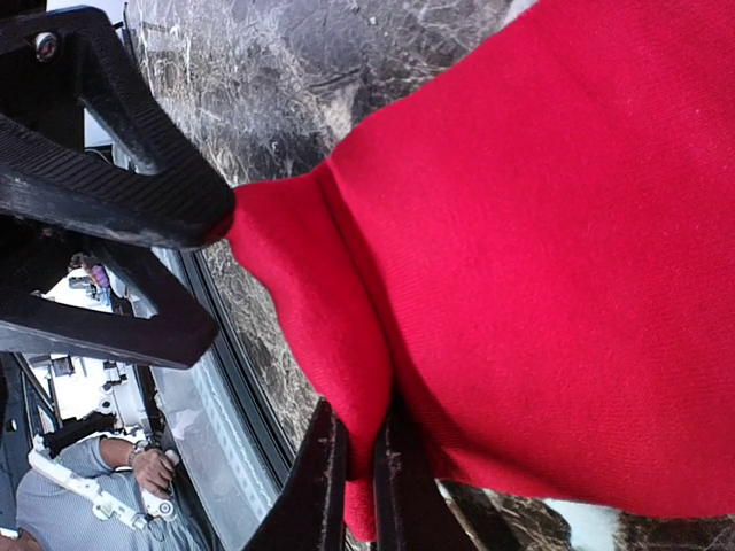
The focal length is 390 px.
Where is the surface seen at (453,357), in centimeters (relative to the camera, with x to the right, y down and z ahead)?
(1.7, 1.4, 6.8)

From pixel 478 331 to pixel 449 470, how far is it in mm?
34

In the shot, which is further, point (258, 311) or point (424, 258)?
point (258, 311)

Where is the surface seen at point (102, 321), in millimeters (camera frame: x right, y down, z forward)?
(-59, 11, 78)

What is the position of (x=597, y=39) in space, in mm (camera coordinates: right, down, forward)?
(32, -32, 39)

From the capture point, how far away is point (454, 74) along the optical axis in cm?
6.0

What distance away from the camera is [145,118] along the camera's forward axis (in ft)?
0.224

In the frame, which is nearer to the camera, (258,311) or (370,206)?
(370,206)

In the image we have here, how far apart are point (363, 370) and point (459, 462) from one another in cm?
2.8

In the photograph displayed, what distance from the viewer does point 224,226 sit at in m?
0.066

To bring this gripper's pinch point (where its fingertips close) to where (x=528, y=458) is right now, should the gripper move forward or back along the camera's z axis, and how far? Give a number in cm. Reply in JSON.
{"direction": "back", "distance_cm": 2.1}

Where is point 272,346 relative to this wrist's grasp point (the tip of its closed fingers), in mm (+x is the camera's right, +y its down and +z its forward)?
(-34, -3, 69)

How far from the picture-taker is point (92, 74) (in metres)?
0.069

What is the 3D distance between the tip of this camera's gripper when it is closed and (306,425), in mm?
68

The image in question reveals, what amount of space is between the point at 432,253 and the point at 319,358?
0.029 m

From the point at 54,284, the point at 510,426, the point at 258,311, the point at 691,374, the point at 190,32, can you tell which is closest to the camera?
the point at 691,374

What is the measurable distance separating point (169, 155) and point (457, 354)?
0.212 ft

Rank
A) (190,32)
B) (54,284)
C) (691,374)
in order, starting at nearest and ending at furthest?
1. (691,374)
2. (54,284)
3. (190,32)

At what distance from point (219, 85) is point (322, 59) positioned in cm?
8.1

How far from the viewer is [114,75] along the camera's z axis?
2.71 inches

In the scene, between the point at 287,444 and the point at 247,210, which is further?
the point at 287,444

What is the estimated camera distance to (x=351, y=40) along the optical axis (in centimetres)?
8.2

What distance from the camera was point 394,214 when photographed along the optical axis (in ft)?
0.238

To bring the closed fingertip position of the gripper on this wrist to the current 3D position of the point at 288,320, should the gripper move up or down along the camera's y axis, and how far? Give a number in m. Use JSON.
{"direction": "up", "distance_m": 0.021}

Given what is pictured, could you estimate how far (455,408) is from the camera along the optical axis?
0.227 feet

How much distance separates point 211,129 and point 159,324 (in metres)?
0.114

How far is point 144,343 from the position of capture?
7.9 centimetres
